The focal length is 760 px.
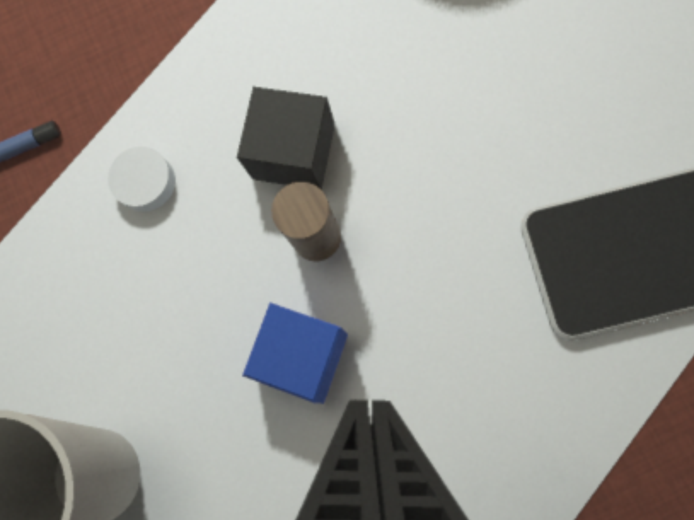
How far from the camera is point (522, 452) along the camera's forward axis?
0.377m

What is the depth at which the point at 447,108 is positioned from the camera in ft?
1.354

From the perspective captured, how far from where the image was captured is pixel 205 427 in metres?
0.393

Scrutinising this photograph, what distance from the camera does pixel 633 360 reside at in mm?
380

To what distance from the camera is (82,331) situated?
1.341 ft

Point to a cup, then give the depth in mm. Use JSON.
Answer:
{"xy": [16, 495], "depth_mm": 359}

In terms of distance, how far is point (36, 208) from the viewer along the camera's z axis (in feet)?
1.392

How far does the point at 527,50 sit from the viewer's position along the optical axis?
415 mm

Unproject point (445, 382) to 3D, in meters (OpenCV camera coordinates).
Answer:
(0.050, 0.061, 0.386)

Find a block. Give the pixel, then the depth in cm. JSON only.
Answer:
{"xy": [295, 353], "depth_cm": 35.9}

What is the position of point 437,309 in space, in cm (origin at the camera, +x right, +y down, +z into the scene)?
(4.6, 2.5, 39.3)

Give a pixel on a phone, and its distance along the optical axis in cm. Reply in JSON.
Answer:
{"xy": [677, 244], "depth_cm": 38.0}

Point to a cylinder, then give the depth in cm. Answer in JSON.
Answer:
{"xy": [306, 220], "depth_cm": 34.8}

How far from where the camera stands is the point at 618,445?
0.373 m
